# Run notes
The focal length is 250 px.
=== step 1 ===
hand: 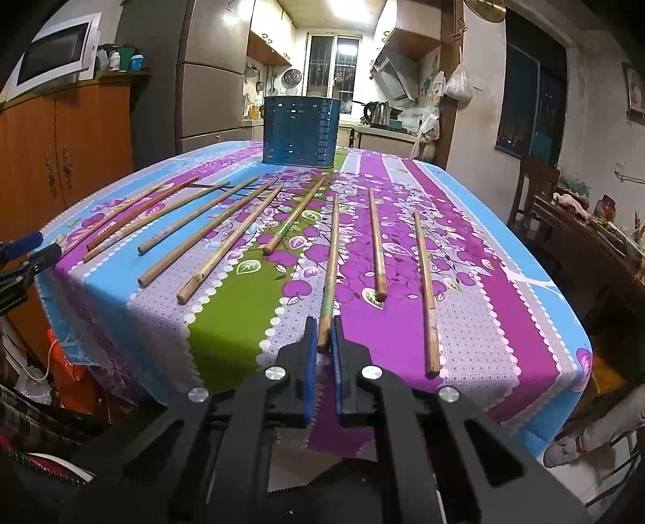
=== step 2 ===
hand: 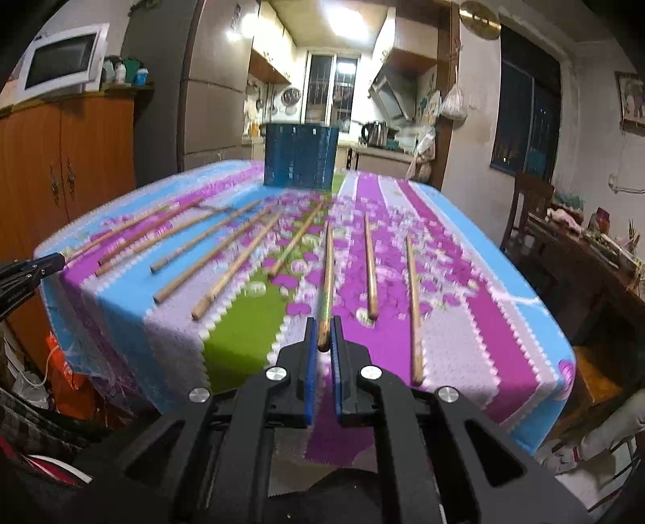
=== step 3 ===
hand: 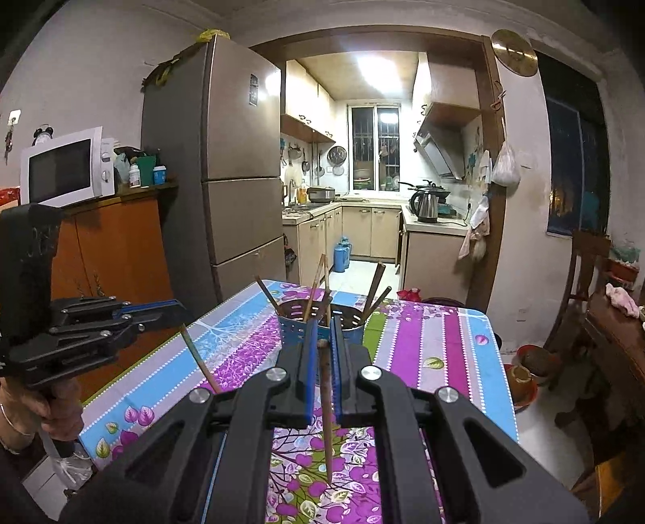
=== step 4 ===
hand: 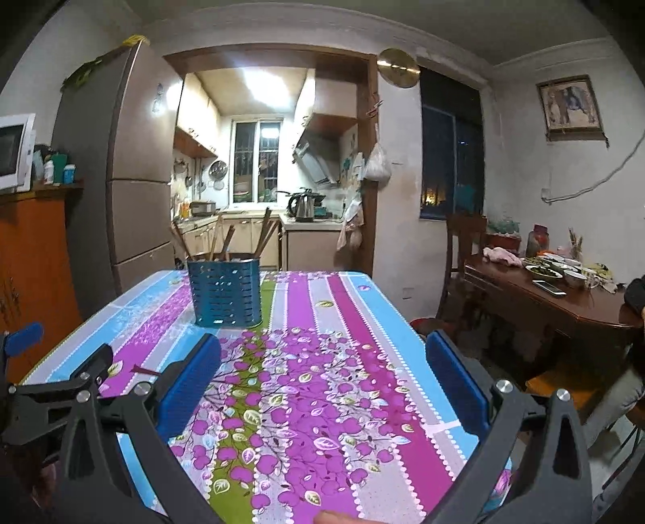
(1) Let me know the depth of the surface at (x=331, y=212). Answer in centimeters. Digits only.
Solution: 262.4
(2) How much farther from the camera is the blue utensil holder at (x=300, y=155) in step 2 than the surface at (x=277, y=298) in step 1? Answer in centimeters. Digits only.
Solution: 30.2
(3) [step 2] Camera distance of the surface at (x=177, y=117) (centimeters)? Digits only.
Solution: 78.6
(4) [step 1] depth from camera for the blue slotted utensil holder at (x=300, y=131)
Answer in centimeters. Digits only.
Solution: 41.7
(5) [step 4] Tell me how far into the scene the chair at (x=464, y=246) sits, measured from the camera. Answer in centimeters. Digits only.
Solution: 180.6
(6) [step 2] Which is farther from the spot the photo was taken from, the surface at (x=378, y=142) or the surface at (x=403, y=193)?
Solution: surface at (x=378, y=142)
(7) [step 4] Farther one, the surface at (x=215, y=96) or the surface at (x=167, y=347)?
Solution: surface at (x=215, y=96)
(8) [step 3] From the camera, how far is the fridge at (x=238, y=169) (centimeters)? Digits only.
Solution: 101.0
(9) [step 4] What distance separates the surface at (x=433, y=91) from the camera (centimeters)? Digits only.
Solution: 156.1
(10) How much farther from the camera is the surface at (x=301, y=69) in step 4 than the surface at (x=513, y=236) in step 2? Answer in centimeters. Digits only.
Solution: 35.4
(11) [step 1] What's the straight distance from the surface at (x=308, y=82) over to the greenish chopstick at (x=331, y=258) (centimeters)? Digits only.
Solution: 385.7
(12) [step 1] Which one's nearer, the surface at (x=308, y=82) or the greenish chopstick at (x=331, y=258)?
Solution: greenish chopstick at (x=331, y=258)
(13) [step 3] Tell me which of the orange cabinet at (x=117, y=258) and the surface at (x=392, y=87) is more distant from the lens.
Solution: surface at (x=392, y=87)
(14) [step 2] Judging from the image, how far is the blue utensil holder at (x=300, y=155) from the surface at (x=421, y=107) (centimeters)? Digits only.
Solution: 205.7
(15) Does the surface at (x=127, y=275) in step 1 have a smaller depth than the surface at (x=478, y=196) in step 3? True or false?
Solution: True.
